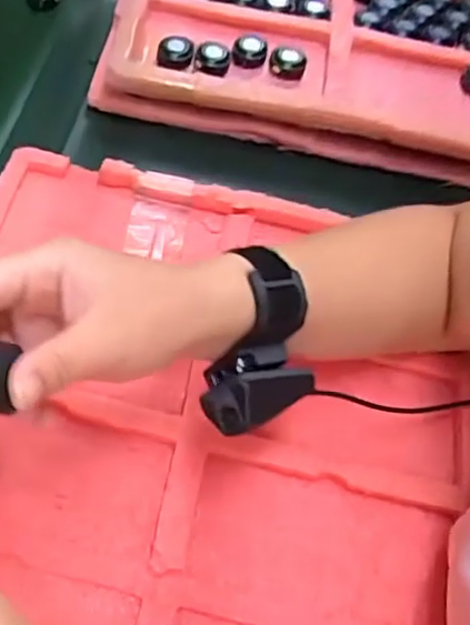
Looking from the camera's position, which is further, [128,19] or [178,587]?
[128,19]

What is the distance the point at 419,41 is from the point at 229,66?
179 millimetres

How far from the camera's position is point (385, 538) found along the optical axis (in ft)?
1.308

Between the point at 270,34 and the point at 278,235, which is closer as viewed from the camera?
the point at 278,235

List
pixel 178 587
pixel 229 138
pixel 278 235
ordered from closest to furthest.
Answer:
pixel 178 587 → pixel 278 235 → pixel 229 138

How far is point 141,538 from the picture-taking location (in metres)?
0.357

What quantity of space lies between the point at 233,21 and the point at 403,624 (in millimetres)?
508

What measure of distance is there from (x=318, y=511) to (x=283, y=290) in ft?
0.502

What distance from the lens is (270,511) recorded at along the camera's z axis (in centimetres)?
39.0

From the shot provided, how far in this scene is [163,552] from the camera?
346mm

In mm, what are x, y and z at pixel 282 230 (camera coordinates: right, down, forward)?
(33, -59, 517)

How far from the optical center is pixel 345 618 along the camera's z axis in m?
0.356

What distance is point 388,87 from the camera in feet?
1.969

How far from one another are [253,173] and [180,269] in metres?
0.317

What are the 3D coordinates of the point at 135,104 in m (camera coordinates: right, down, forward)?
(-0.089, -0.172, 0.563)

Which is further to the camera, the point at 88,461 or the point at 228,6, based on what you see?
the point at 228,6

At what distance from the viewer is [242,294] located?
1.037 ft

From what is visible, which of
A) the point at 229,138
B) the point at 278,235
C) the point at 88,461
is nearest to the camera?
the point at 88,461

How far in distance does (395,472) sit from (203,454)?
0.122m

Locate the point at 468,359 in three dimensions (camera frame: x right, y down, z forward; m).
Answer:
(0.154, 0.036, 0.462)

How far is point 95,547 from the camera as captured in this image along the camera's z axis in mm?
345

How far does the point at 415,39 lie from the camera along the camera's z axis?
637 millimetres

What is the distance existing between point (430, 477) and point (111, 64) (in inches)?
15.83
